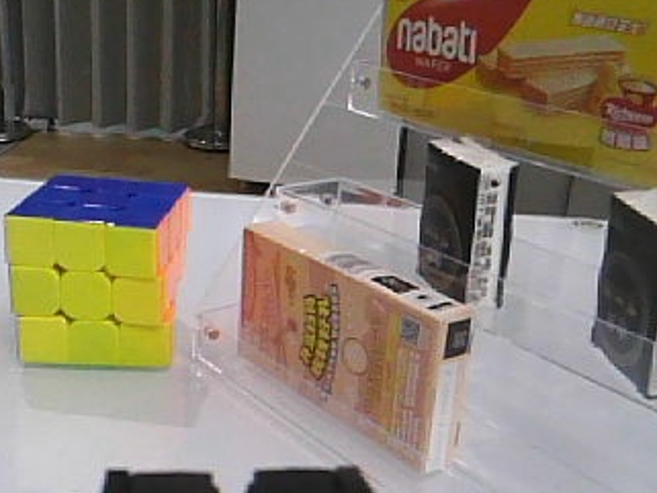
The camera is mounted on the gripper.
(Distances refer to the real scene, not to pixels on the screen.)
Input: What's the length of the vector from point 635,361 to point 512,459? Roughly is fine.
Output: Around 12 cm.
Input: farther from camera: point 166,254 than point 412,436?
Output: yep
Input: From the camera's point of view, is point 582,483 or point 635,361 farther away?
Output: Point 582,483 is further.
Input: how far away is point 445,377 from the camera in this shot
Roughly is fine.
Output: It's about 48 cm away.
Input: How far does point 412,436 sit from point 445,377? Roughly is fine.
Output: They're about 4 cm apart.
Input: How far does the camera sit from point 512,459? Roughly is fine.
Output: Approximately 52 cm.
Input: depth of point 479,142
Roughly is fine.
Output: Roughly 54 cm from the viewpoint.
